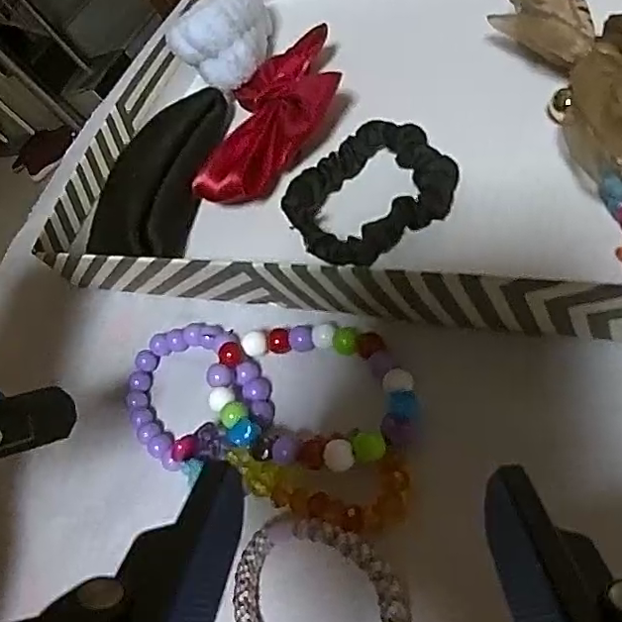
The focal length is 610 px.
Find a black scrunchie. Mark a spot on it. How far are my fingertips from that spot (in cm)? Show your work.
Where the fingertips would meet: at (362, 489), depth: about 12.9 cm
Black scrunchie: at (436, 173), depth: about 21.6 cm
Forward = object depth - fingertip depth = 21.6 - 12.9 = 8.7 cm
Right of the fingertips: about 2.8 cm
Down from the fingertips: about -9.1 cm
Total distance = sqrt(forward^2 + right^2 + down^2) = sqrt(8.7^2 + 2.8^2 + (-9.1)^2) = 12.9 cm
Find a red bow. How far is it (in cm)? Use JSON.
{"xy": [287, 98], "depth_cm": 26.1}
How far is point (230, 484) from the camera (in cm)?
10.7
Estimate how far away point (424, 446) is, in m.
0.183
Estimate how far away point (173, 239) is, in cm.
26.4
